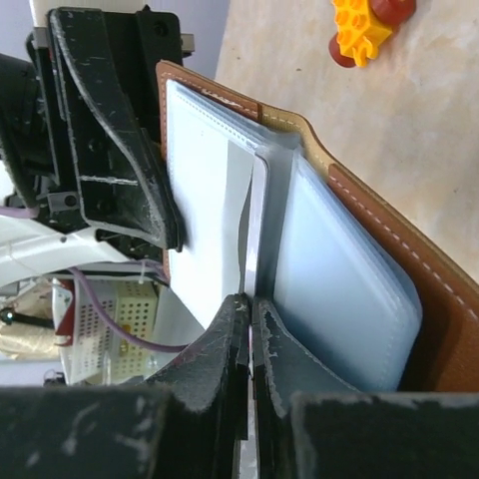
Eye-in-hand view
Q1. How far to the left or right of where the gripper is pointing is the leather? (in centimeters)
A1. 4.2 cm to the right.

